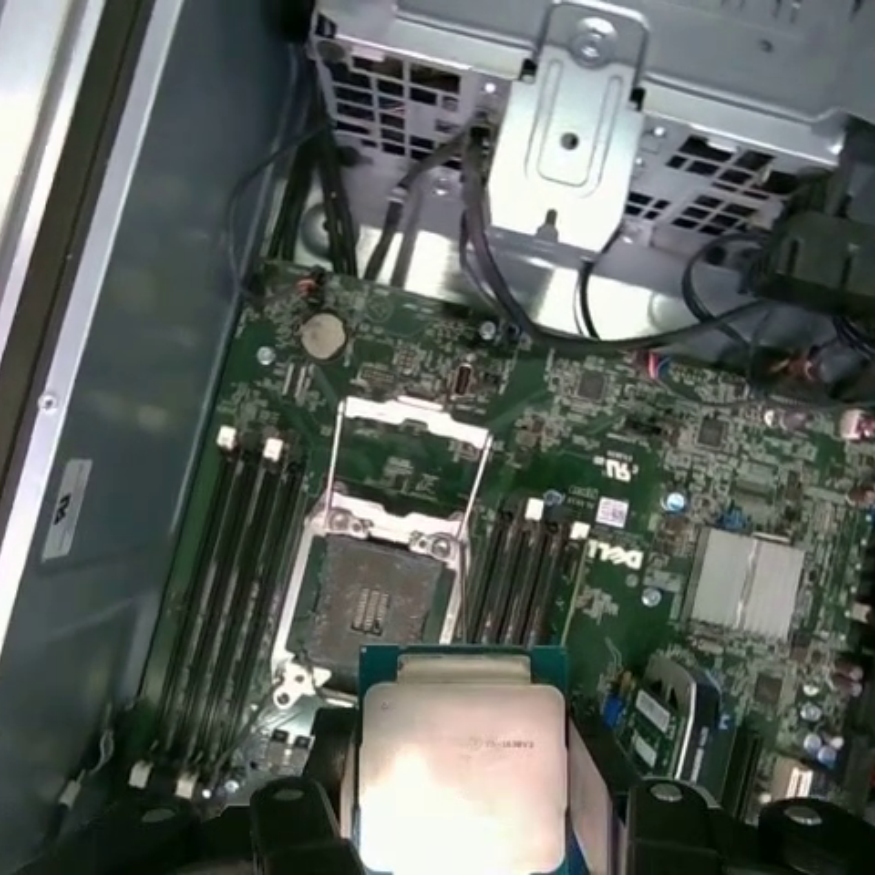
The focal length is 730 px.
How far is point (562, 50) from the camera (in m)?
0.252
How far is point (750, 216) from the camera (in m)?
0.309
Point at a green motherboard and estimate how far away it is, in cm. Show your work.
Pixel: (626, 511)
Endpoints: (189, 504), (838, 652)
Size in the image = √((838 - 189)² + (652 - 504)²) = 666 px
Physical size ≈ 29.9 cm
Distance = focal length × physical size / size in the image = 730 × 29.9 / 666 = 32.8 cm
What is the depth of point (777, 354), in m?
0.326
